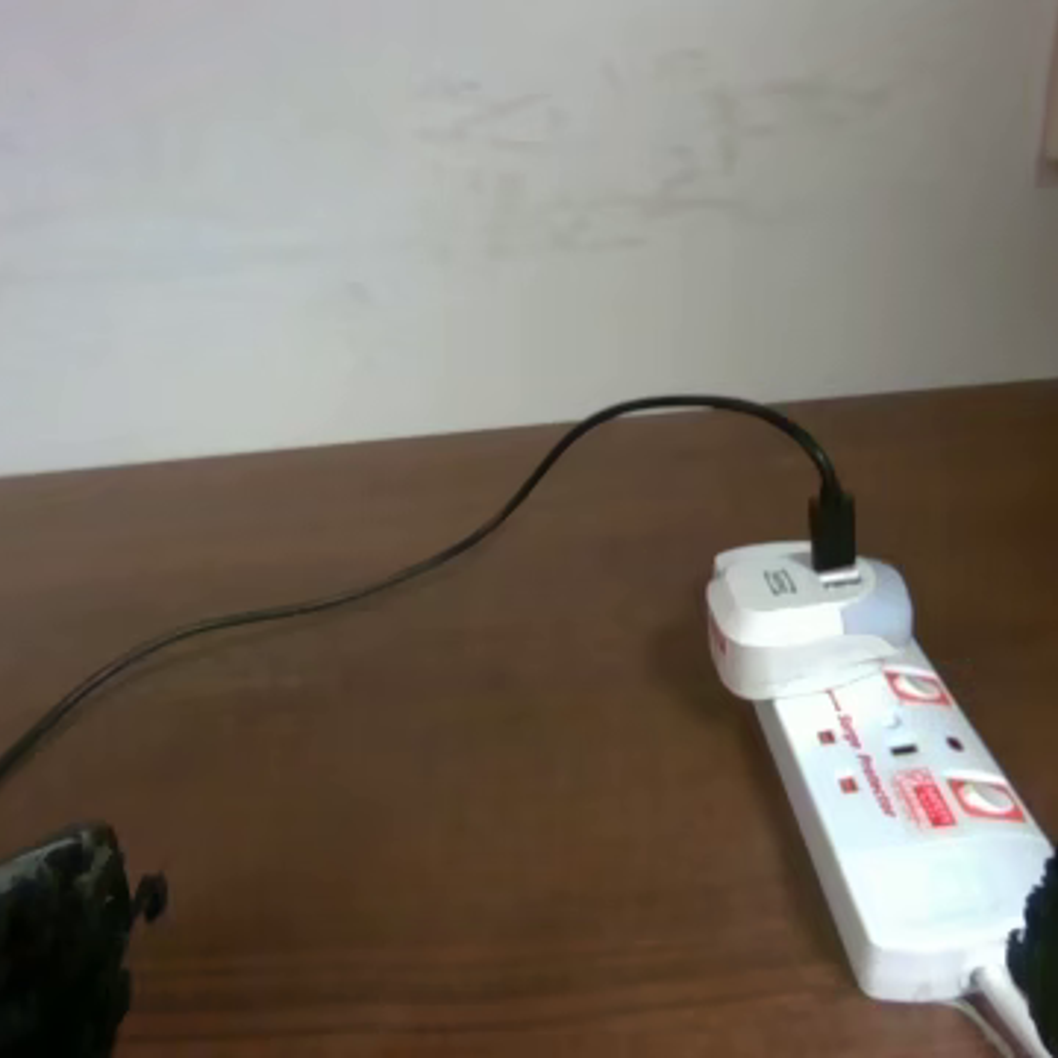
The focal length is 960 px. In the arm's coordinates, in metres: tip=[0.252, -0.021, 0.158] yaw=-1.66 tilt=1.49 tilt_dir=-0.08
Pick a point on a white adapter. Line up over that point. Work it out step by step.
White adapter: at (930, 850)
Spot straight below the gripper: below the image
Gap right in the image ~ 0.082 m
Gap up in the image ~ 0.125 m
Image right, in the arm's axes = (cos(yaw), sin(yaw)) = (cos(-1.66), sin(-1.66)) = (-0.089, -0.996)
Image up, in the arm's axes = (-sin(yaw), cos(yaw)) = (0.996, -0.089)
Move = gap right * image right + gap up * image up = 0.082 * (-0.089, -0.996) + 0.125 * (0.996, -0.089) = (0.117, -0.093) m
Goal = tip + move = (0.252, -0.021) + (0.117, -0.093) = (0.369, -0.114) m
Length of the move = sqrt(0.117**2 + (-0.093)**2) = 0.149 m
Lined up before moving (within 0.02 m)? 0.149 >= 0.02, so no
